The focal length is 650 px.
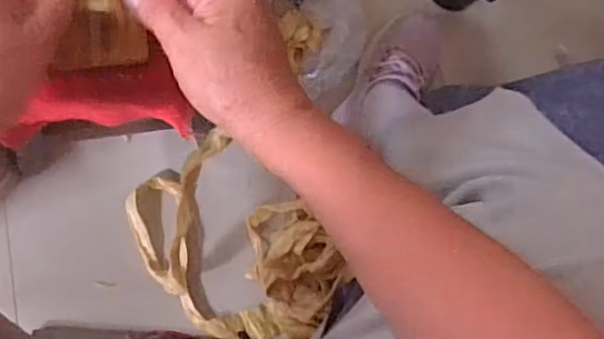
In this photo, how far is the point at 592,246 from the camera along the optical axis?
0.45 meters

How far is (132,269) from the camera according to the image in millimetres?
809

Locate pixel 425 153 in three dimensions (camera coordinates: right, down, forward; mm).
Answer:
(116, -16, 657)

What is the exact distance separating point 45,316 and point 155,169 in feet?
0.75

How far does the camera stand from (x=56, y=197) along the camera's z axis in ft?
2.59

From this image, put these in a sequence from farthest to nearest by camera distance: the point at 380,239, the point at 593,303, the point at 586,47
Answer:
the point at 586,47 > the point at 593,303 > the point at 380,239

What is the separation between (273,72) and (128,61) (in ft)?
0.35

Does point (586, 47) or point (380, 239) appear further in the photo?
point (586, 47)

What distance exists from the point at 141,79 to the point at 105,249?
18.04 inches

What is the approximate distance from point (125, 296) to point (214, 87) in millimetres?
542

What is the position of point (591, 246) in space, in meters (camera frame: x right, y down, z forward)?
(0.181, 0.048, 0.454)

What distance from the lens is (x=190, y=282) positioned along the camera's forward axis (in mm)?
813

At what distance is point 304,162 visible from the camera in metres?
0.34

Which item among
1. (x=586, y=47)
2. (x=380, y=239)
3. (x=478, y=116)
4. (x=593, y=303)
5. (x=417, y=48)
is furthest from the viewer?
(x=586, y=47)

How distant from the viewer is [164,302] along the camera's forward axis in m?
0.81

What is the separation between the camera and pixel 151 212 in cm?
80.4

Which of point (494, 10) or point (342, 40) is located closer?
point (342, 40)

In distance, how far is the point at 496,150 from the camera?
0.60m

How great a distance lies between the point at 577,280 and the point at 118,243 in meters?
0.54

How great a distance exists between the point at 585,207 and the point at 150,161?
52.0 centimetres

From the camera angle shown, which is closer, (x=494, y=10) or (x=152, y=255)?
(x=152, y=255)

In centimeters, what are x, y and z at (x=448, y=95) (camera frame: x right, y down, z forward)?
(17.6, -9.3, 84.0)

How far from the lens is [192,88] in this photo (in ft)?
1.11
